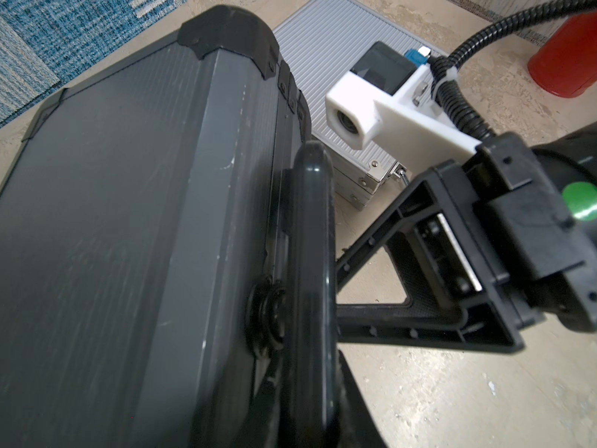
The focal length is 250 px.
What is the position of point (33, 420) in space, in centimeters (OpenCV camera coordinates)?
(-9.0, 6.3, 9.1)

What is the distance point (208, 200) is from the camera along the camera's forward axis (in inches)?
3.66

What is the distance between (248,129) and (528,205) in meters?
0.11

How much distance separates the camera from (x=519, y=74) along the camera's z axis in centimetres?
37.2

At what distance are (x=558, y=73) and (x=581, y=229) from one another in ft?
1.46

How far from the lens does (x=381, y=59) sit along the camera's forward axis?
136 millimetres

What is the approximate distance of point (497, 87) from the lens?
36.3cm

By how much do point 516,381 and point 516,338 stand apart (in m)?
0.24

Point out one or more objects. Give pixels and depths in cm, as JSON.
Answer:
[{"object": "dark grey case", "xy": [118, 232], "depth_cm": 10.7}]

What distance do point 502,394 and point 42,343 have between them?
339 millimetres

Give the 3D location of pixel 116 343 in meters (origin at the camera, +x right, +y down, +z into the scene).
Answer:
(-0.059, 0.036, 0.086)

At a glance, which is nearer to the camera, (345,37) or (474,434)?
(474,434)

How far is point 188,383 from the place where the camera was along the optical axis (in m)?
0.07

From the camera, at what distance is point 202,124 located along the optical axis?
0.10 m

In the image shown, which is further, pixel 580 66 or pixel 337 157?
pixel 580 66

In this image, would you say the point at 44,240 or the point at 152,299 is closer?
the point at 152,299

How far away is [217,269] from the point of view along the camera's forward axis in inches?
3.26

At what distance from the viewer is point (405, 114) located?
124 mm
